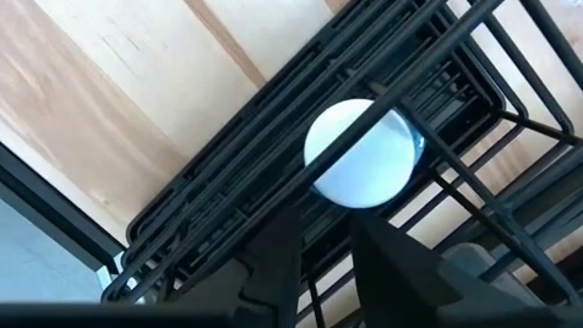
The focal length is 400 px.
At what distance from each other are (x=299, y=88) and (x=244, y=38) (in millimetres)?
32

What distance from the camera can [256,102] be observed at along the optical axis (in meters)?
0.161

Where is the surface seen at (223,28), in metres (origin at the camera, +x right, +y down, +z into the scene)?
(-0.027, -0.054, 0.158)

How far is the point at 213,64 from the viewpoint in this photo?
0.163 m

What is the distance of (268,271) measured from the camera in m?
0.069

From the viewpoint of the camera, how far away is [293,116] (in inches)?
5.96

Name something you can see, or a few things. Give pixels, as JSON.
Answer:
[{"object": "black wire holder", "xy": [217, 184]}]

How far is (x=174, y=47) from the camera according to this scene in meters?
0.159

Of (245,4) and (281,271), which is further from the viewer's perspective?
(245,4)

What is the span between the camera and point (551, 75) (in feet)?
0.595

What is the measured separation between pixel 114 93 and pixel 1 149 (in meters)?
0.055

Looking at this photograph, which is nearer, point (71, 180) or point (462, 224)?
point (71, 180)

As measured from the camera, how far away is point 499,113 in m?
0.162

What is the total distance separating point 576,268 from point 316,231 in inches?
5.89

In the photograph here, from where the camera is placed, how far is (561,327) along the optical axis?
0.035m

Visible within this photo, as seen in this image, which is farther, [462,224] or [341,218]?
[462,224]

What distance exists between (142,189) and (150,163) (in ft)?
0.043

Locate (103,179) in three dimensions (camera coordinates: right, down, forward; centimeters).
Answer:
(-8.4, 0.7, 17.6)
